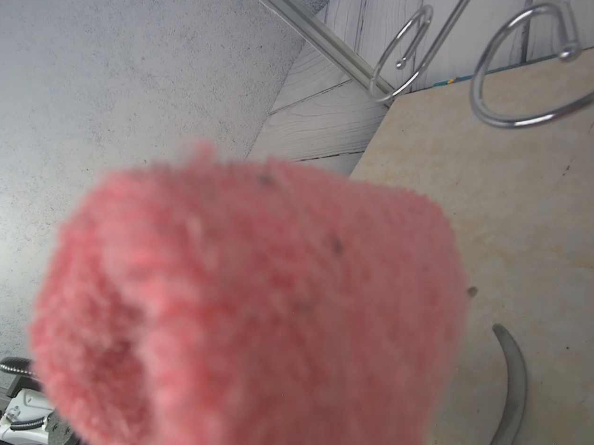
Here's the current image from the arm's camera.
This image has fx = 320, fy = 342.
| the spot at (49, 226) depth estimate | 554 mm. |
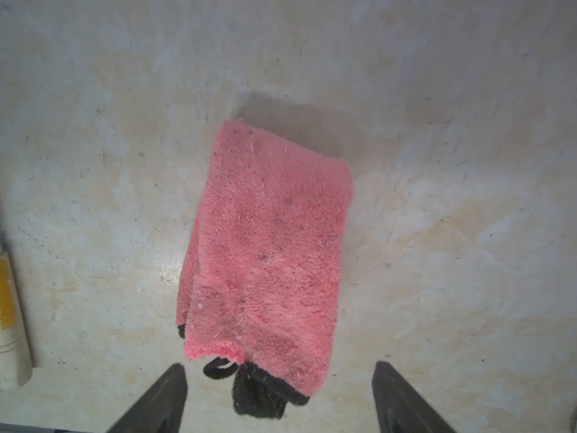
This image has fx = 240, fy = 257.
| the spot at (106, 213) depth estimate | 180 mm. |
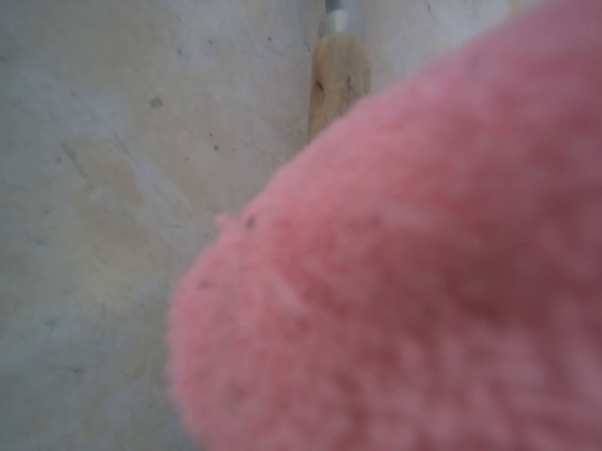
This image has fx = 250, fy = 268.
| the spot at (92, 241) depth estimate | 76 mm. |
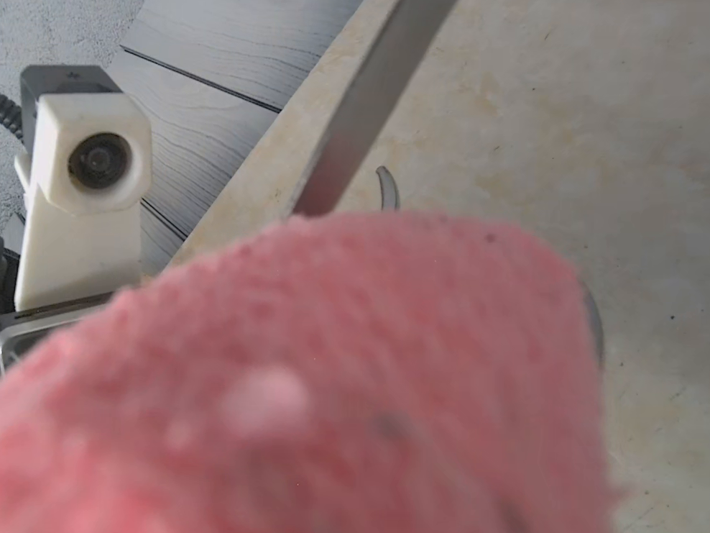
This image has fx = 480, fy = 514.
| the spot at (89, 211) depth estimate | 136 mm. |
